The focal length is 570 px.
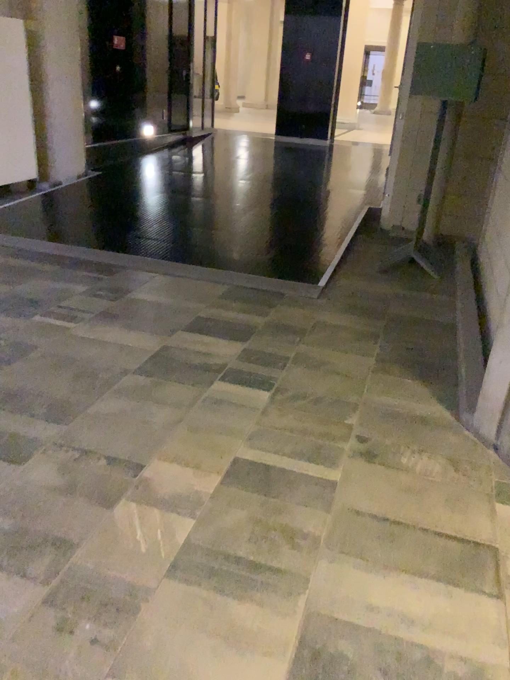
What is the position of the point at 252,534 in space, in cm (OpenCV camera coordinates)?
(-1, 71, 200)

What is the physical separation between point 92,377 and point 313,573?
1621 millimetres

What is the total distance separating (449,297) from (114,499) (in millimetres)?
3136

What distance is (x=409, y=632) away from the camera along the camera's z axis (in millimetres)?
1685

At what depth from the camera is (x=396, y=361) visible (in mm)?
3359

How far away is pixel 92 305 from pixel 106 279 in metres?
0.57

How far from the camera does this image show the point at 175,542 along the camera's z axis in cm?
195

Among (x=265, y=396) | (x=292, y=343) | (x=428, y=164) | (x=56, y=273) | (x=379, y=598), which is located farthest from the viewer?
(x=428, y=164)

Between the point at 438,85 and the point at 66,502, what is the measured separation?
415 centimetres

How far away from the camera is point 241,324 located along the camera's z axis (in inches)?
147

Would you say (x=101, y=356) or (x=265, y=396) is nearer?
(x=265, y=396)

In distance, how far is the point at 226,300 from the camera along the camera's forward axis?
412 centimetres

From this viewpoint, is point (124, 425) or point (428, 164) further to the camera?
point (428, 164)

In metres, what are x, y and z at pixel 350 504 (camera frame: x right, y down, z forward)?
(0.37, 0.66, 2.18)

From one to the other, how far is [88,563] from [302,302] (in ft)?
8.75

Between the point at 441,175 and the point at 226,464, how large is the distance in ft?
11.2

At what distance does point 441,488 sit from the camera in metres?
2.29

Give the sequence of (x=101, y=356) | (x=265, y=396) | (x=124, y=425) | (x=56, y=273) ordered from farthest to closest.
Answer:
(x=56, y=273)
(x=101, y=356)
(x=265, y=396)
(x=124, y=425)

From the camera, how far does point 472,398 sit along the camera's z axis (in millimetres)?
2865

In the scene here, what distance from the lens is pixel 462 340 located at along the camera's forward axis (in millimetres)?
3535

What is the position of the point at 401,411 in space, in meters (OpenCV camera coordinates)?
(0.74, 0.40, 2.83)

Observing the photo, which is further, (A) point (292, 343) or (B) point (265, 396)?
(A) point (292, 343)

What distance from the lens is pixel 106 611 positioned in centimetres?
168
